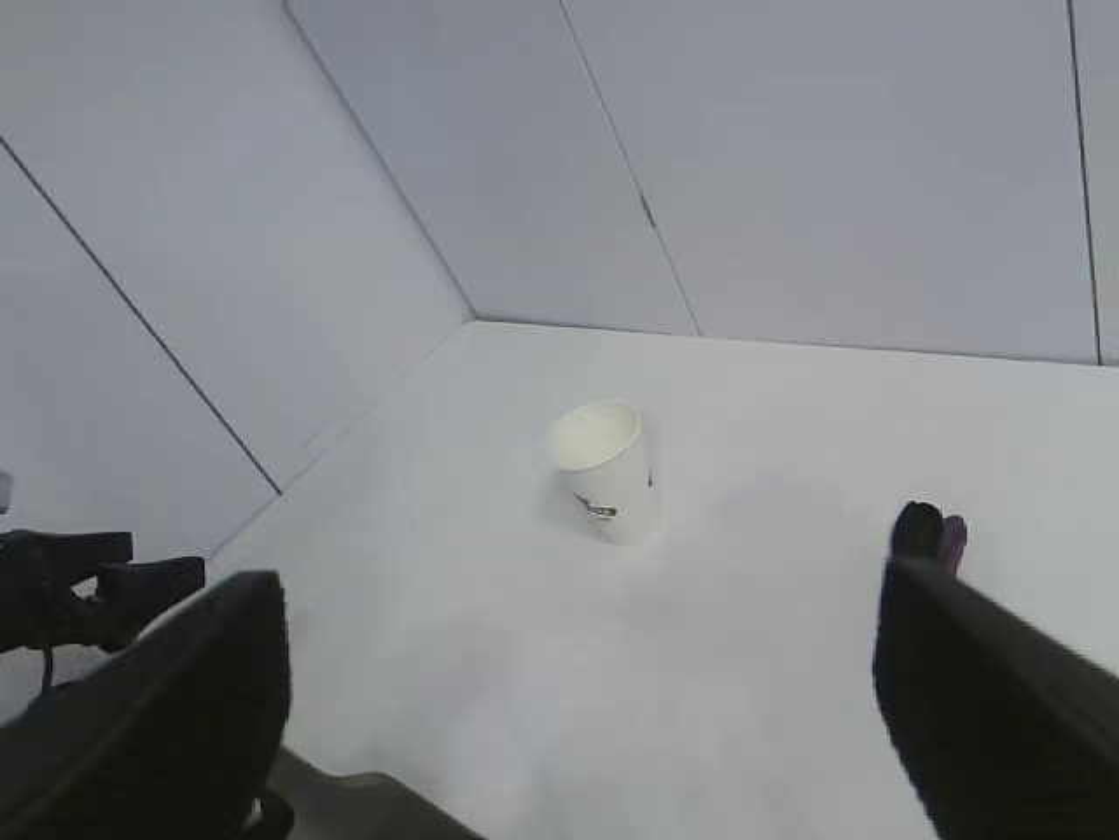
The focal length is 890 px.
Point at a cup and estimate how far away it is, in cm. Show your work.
Position in the image: (597, 445)
Endpoints: (589, 405), (619, 544)
Size in pixels = √((619 - 589)² + (544 - 405)²) = 142 px
Actual size ≈ 12.1 cm
Depth = focal length × actual size / size in pixels = 890 × 12.1 / 142 = 75.8 cm
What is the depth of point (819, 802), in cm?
55.4
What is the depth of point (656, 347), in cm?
104.3
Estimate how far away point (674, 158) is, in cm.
85.4
